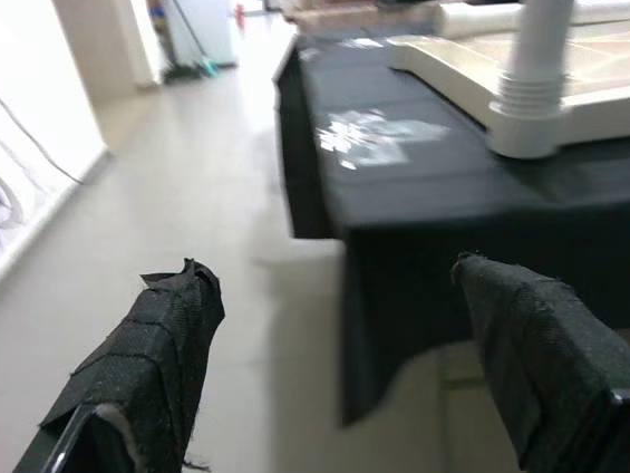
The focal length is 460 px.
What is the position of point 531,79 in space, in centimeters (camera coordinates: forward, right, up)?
(33.6, 16.1, 11.6)

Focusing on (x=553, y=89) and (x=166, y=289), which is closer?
(x=166, y=289)

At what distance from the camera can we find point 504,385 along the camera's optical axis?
0.083 m

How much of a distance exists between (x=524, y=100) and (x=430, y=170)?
8.6 centimetres

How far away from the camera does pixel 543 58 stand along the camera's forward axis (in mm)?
328

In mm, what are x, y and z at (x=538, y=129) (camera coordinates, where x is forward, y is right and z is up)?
(340, 168, 80)

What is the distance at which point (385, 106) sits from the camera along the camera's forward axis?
499 millimetres

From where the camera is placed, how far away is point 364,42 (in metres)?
0.809

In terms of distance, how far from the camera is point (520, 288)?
8.1 cm

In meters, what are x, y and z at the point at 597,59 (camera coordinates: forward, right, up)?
(0.511, 0.318, 0.199)

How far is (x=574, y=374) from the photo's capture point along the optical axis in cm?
6.4

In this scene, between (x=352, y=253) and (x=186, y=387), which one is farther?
(x=352, y=253)

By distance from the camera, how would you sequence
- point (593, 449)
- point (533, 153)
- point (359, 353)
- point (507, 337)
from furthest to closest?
point (533, 153) → point (359, 353) → point (507, 337) → point (593, 449)

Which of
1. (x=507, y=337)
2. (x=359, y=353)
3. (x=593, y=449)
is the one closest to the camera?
(x=593, y=449)

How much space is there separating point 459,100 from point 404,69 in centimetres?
18.4

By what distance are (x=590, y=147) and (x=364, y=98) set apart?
0.826 feet

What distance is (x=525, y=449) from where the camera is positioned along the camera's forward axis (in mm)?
75

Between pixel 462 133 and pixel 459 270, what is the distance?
339 mm

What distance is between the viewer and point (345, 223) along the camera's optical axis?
0.995 ft

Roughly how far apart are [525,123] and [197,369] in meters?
0.335

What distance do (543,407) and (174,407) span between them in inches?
2.34

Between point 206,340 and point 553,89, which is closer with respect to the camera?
point 206,340

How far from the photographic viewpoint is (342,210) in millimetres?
318
